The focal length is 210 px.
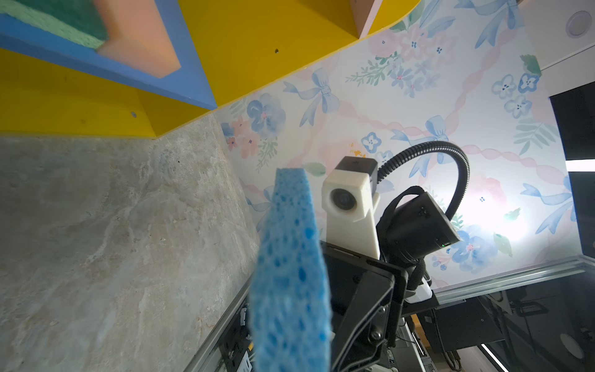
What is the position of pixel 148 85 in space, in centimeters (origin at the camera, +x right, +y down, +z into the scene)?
(-15.2, -10.5, 22.0)

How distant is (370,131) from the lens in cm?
69.0

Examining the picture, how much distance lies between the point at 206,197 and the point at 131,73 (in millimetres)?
327

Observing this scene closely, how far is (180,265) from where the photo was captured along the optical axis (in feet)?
1.199

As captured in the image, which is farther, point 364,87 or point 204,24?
point 364,87

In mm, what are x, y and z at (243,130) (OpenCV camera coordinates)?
(-183, -209, 774)

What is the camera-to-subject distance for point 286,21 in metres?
0.325

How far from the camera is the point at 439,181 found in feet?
2.170

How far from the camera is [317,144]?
2.385 feet

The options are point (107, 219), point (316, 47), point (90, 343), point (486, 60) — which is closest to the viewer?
point (90, 343)

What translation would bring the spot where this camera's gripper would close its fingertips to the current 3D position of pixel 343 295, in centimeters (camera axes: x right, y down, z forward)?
(4.5, 3.4, 8.6)

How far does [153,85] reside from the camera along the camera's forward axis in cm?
22.3

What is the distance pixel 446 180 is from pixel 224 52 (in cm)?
70.3

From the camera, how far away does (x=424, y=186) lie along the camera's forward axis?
0.671m

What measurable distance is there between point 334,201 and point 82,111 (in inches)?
13.64

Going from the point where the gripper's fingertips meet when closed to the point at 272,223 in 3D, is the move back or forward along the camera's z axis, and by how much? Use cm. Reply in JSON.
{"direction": "back", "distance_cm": 3.7}

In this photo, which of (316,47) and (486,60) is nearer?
(316,47)

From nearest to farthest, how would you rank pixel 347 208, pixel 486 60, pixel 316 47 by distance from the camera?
1. pixel 347 208
2. pixel 316 47
3. pixel 486 60

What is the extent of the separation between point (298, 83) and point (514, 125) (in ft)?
2.172

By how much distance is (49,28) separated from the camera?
13.5cm

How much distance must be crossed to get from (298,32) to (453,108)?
1.888 ft

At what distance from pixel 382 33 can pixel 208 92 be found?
24.38 inches

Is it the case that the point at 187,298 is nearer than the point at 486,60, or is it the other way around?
the point at 187,298

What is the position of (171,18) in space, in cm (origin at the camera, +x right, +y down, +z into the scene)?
(-17.7, -23.5, 30.3)

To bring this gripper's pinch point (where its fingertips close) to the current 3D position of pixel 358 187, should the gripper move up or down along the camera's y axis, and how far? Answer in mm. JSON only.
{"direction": "up", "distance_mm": 53}

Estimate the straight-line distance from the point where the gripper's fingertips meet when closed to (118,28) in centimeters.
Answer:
22.8

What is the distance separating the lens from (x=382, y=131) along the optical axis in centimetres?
68.2
